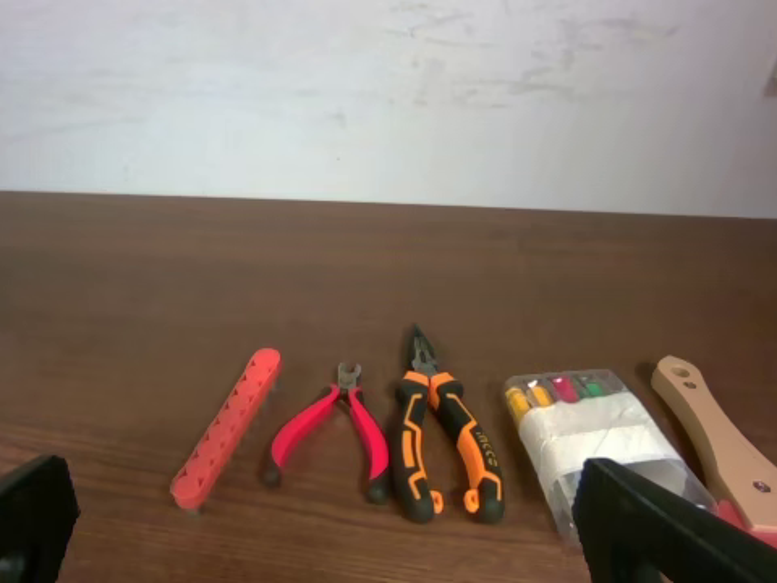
> Tell me how much farther the gripper must advance to line up with the tan tool handle at (x=747, y=480). In centimetres, please.
Roughly 13.3 cm ahead of the tips.
> How far does the tan tool handle at (x=747, y=480) sit to either side of the jaws? In centimetres, please.
It's 22.0 cm to the right.
